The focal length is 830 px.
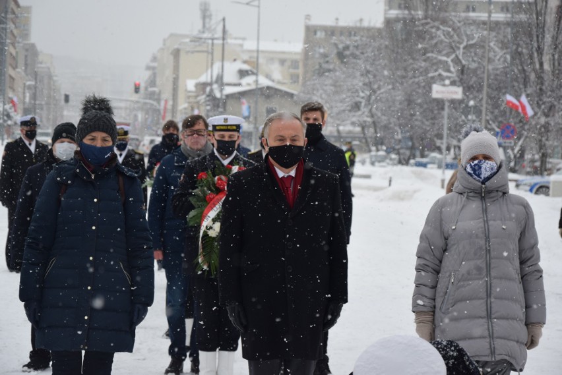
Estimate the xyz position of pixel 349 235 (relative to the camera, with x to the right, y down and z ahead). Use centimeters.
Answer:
(59, 42, 716)

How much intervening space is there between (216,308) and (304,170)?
177 cm

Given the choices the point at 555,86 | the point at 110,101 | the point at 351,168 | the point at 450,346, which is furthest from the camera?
the point at 555,86

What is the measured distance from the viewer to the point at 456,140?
54406 millimetres

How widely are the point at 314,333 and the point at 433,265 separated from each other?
76 centimetres

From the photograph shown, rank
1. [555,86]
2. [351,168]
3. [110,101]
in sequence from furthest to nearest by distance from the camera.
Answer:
[555,86], [351,168], [110,101]

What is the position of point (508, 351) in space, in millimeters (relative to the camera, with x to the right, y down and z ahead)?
(1185, 854, 4297)

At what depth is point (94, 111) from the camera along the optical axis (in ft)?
15.8

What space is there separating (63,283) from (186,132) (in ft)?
9.19

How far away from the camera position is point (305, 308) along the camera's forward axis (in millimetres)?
4324

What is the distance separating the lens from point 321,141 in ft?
22.7

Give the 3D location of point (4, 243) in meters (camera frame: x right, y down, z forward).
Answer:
(-4.65, 0.94, 13.89)

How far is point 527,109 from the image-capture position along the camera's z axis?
34.6 m

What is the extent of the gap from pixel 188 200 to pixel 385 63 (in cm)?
6520

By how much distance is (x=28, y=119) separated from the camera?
33.4ft

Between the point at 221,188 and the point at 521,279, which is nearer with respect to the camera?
the point at 521,279

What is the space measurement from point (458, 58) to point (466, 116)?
151 inches

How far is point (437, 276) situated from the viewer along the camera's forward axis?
457 centimetres

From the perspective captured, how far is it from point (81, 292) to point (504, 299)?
7.45ft

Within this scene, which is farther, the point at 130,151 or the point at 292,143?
the point at 130,151

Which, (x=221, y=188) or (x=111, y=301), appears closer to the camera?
(x=111, y=301)

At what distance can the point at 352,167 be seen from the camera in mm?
32281

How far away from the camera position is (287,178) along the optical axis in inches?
176
